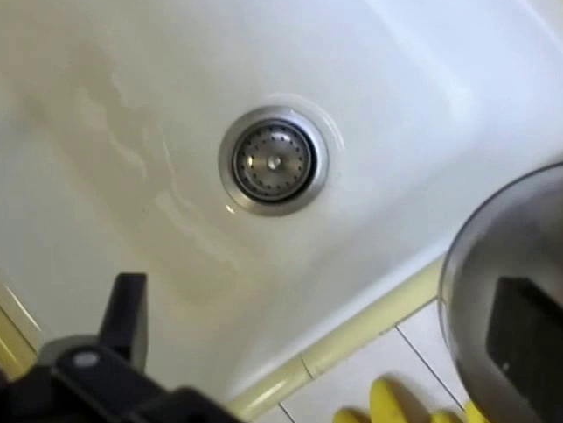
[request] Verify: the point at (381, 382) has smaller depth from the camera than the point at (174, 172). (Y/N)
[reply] Y
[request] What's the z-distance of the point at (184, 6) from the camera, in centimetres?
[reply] 64.2
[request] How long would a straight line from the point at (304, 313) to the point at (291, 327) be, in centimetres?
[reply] 1.6
